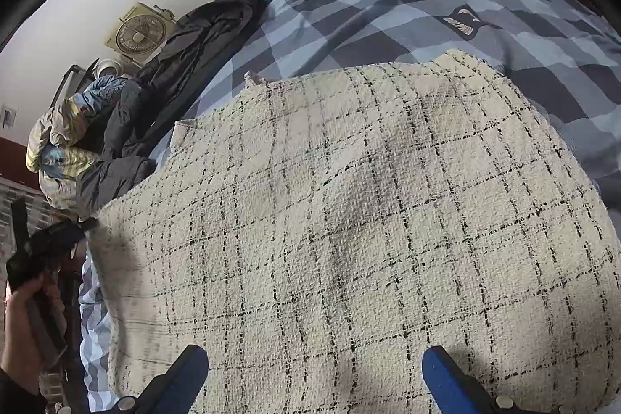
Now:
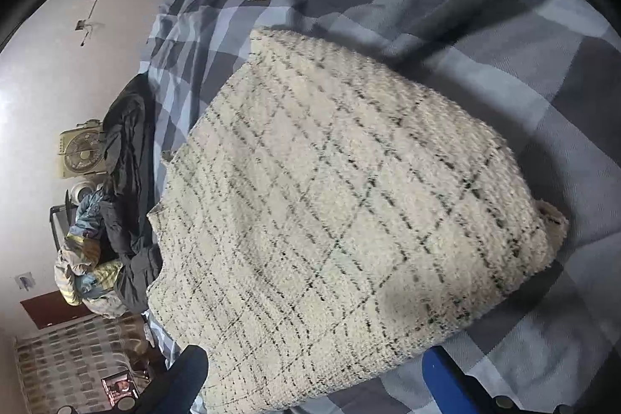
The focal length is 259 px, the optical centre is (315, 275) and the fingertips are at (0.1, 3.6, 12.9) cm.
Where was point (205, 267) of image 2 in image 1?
[232, 224]
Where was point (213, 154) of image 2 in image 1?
[339, 112]
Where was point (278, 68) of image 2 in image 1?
[487, 101]
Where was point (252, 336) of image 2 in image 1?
[254, 348]
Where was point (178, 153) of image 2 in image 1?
[279, 83]
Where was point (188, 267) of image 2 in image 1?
[201, 209]
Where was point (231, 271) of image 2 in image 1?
[283, 254]
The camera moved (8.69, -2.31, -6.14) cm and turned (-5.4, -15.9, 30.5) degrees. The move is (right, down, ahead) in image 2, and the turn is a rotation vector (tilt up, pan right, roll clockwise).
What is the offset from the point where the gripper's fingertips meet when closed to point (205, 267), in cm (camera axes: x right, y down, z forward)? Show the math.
In image 1: (232, 224)
Lens distortion: small
With the camera's turn undone = (232, 224) rotated by (5.4, 15.9, -30.5) degrees = (283, 232)
Shift in x = 283 - 205 = 78 px
Pixels from centre = 283 - 315 = -32 px
Depth = (focal length * move right - pixels from centre * move ahead) / shift = (259 * 8.69 - (-32) * (-6.14)) / 78 = (2250.71 - 196.48) / 78 = 2054.23 / 78 = 26.3 cm
Right of the camera ≈ -11.9 cm
Down from the camera ≈ -0.9 cm
From the fingertips = (right, down, depth) - fingertips = (-11.9, -0.9, 26.3) - (0.1, 3.6, 12.9) = (-12.0, -4.5, 13.4) cm
Between the fingers? no
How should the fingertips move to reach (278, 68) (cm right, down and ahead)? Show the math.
In image 1: (487, 101)
Lens distortion: too large to triangulate
Depth by eye ≈ 13.0 cm
Right of the camera ≈ -2.5 cm
Down from the camera ≈ -13.8 cm
From the fingertips = (right, down, depth) - fingertips = (-2.5, -13.8, 13.0) - (0.1, 3.6, 12.9) = (-2.6, -17.4, 0.1) cm
Between the fingers? no
